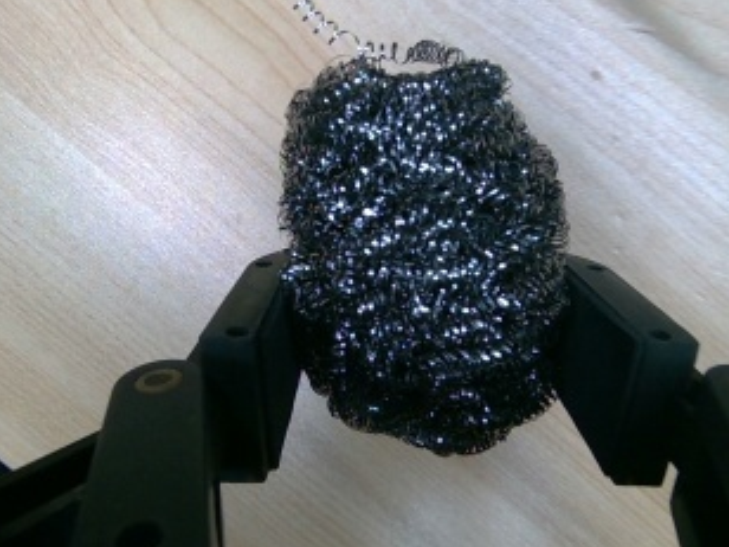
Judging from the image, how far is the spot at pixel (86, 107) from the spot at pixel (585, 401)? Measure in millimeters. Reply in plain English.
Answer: It comes to 146 mm.
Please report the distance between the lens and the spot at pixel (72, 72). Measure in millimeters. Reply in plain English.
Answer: Estimated at 144 mm.
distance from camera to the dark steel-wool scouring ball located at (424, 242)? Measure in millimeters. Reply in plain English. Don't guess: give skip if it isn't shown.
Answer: Looks like 67 mm.
